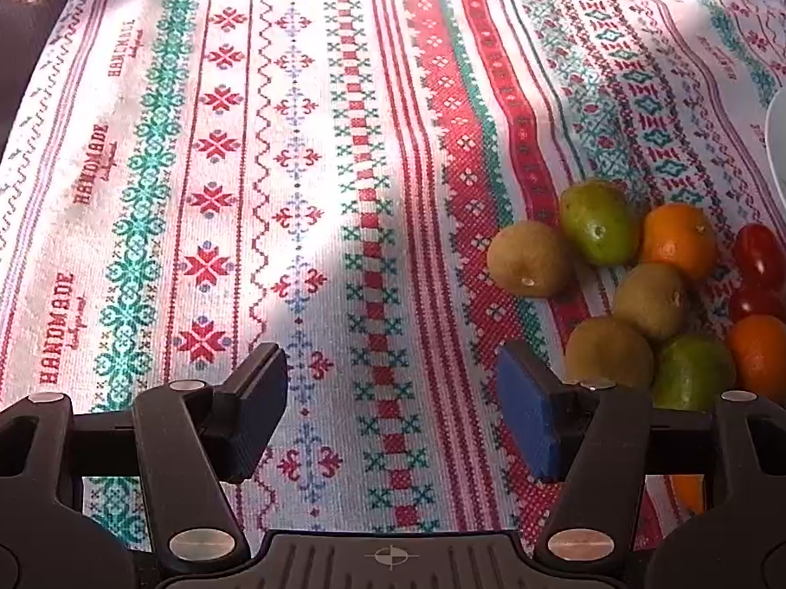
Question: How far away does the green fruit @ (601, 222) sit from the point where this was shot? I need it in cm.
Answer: 22.1 cm

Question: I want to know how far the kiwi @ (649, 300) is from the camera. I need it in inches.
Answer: 7.8 in

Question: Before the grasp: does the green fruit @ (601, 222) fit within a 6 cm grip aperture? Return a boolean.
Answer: true

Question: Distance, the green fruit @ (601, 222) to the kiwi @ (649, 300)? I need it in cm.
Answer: 3.6 cm

